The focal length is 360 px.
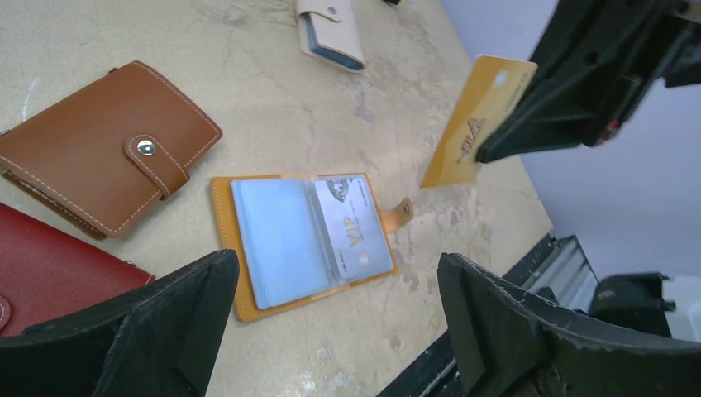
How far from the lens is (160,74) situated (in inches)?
9.58

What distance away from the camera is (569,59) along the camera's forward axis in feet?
0.718

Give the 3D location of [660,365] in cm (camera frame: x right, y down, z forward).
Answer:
(3.8, 2.1, 4.4)

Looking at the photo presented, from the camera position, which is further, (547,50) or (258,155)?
(258,155)

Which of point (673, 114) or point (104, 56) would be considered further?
point (673, 114)

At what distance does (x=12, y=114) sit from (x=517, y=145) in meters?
0.306

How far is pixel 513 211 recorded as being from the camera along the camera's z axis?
548 mm

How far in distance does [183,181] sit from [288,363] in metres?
0.143

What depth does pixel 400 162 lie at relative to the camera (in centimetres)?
41.3

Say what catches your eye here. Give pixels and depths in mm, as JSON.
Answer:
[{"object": "whitish VIP card", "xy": [351, 227], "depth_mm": 313}, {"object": "card holder", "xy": [306, 241], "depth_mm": 282}, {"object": "table", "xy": [273, 91], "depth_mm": 330}]

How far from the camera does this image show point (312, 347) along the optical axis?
0.265 m

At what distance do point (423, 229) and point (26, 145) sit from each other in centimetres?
33.2

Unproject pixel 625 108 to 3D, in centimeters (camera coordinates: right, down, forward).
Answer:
(17.4, -5.9, 22.7)

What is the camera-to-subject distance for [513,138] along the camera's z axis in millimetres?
232

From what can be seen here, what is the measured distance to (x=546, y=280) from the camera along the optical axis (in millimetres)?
531

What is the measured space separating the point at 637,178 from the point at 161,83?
2.198 feet

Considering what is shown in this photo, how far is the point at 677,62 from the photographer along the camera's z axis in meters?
0.213

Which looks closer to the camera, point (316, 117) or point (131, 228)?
point (131, 228)
